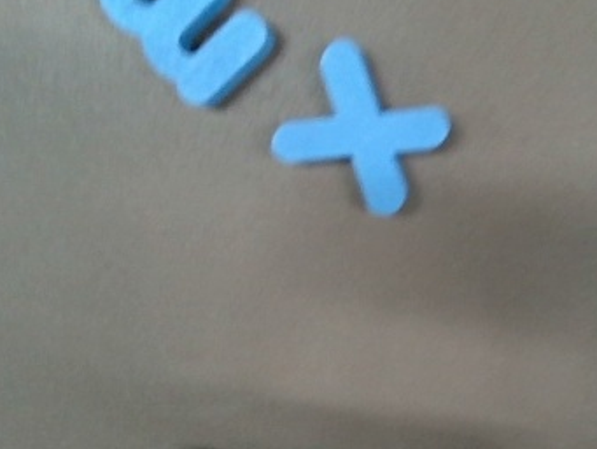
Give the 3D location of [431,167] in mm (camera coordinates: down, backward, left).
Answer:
(-13, -150, -30)

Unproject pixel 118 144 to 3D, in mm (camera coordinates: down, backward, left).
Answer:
(-18, -164, 41)

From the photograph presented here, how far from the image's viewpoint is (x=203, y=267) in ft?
0.54

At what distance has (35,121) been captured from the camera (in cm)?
16.7

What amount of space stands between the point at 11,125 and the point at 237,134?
2.12 inches

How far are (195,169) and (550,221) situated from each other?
0.268 feet

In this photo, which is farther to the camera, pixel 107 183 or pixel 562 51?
pixel 107 183

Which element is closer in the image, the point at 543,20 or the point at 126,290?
the point at 543,20

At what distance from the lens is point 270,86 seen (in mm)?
155

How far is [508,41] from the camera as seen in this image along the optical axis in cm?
14.4

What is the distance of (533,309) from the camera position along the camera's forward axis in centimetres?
14.9

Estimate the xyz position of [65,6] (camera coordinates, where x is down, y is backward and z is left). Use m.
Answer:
(-0.049, -0.163, 0.052)

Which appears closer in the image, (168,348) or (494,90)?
(494,90)

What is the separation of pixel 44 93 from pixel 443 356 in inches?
4.35

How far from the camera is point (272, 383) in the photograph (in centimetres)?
16.3

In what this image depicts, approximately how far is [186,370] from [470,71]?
3.80 inches

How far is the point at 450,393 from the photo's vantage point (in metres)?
0.15

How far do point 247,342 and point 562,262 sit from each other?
0.249 feet

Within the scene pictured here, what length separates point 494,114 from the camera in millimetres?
146

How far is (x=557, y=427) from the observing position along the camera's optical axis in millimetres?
151
